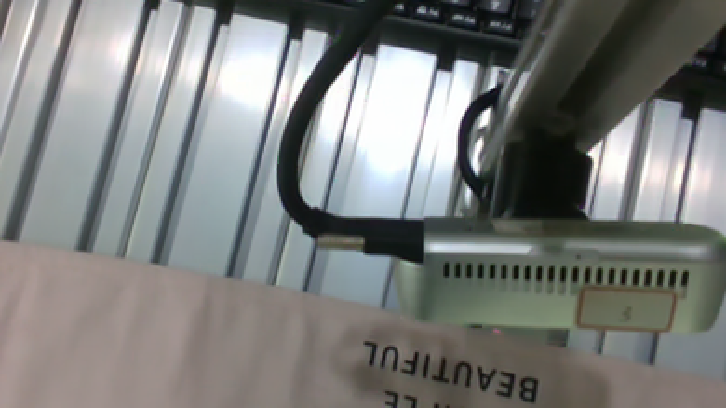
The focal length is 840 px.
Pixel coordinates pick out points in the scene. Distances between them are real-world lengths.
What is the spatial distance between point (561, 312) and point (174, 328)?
23.8cm

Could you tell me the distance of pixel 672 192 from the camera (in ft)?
1.355

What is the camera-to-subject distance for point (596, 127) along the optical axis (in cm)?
25.4

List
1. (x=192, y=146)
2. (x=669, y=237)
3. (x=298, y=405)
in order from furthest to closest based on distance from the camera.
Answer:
1. (x=192, y=146)
2. (x=298, y=405)
3. (x=669, y=237)

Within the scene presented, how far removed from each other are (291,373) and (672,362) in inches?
7.02

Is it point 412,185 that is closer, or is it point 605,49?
point 605,49

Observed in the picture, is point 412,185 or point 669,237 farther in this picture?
point 412,185

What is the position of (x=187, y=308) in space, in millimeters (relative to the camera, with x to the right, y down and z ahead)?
(-87, 52, 413)

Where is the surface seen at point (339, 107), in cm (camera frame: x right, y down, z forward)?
(-1.2, -5.0, 42.9)

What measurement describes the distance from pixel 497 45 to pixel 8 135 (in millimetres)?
257

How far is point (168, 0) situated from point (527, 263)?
289mm

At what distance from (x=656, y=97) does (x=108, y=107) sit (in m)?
0.277

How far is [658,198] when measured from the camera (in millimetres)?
413

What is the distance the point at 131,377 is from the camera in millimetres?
410

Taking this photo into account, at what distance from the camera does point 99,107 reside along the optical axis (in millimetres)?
436

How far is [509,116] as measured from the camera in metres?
0.269

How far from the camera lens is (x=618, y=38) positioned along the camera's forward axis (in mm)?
194

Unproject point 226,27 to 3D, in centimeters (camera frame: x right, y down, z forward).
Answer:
(-7.3, -9.4, 44.2)

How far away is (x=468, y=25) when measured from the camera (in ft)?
1.332

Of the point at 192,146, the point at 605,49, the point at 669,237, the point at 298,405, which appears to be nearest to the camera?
the point at 605,49

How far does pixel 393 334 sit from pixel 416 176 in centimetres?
7.9

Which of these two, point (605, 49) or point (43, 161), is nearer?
point (605, 49)

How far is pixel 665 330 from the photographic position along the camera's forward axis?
0.227m
